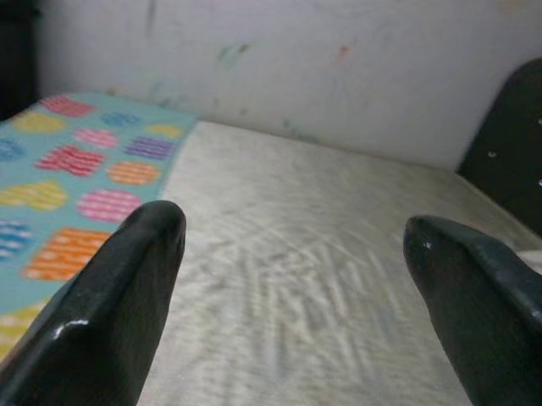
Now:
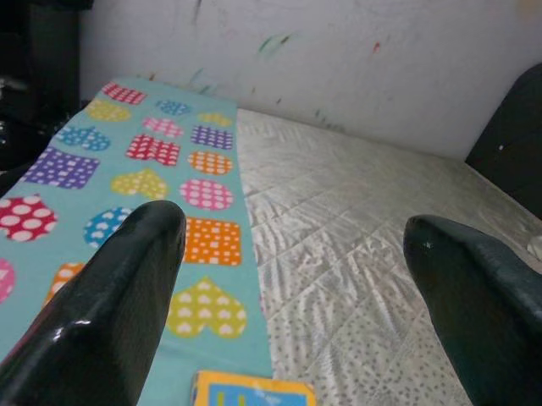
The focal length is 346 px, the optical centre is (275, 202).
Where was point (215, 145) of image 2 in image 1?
[149, 156]
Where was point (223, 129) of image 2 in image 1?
[168, 140]
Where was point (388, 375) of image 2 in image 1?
out of view
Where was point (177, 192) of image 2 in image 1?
[74, 203]
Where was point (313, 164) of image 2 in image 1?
[262, 175]
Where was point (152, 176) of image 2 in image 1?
[52, 186]
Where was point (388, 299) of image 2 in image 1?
[287, 326]
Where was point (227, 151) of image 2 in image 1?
[161, 162]
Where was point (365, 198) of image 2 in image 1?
[311, 210]
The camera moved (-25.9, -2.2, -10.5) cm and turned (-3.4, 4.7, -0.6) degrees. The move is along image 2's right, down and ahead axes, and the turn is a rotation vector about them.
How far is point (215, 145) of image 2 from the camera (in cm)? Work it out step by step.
Same point in image 1: (149, 156)
Lens distortion: small
Corrected for the turn = (149, 156) rotated by (3.4, -4.7, 0.6) degrees = (115, 131)
Disparity in x = 115 − 215 = -100 px
Pixels from centre = 115 − 275 = -160 px
Depth = (focal length × move right − pixels from centre × move ahead) ÷ disparity = (346 × (-25.9) − (-160) × (-10.5)) ÷ (-100) = (-8961.4 − 1680) ÷ (-100) = -10641.4 ÷ (-100) = 106.4 cm
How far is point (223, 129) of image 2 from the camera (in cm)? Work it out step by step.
Same point in image 1: (168, 140)
Lens distortion: small
Corrected for the turn = (168, 140) rotated by (3.4, -4.7, 0.6) degrees = (135, 115)
Disparity in x = 135 − 223 = -88 px
Pixels from centre = 135 − 275 = -140 px
Depth = (focal length × move right − pixels from centre × move ahead) ÷ disparity = (346 × (-25.9) − (-140) × (-10.5)) ÷ (-88) = (-8961.4 − 1470) ÷ (-88) = -10431.4 ÷ (-88) = 118.5 cm
